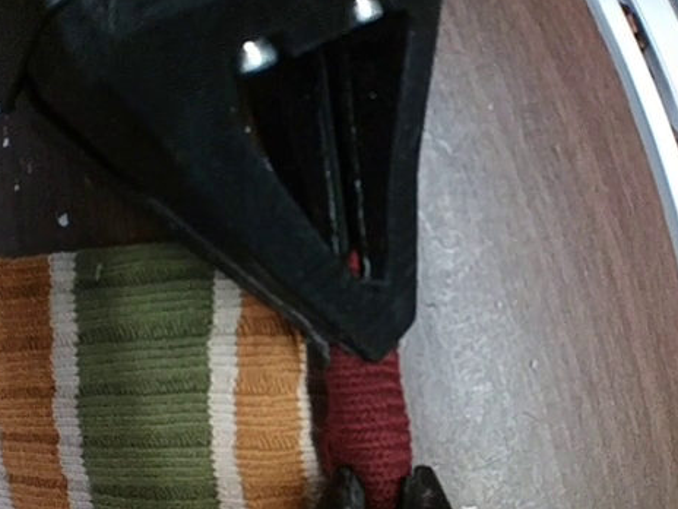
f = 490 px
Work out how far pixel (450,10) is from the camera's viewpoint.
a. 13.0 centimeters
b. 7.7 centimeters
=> a
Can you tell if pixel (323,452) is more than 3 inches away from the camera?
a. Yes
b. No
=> a
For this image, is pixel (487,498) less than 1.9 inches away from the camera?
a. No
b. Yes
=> a
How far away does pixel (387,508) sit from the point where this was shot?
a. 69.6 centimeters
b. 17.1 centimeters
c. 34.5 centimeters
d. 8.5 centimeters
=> d
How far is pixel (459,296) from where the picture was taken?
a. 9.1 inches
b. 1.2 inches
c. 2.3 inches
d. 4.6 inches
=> d
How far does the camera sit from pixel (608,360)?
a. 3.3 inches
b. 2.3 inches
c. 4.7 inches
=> c
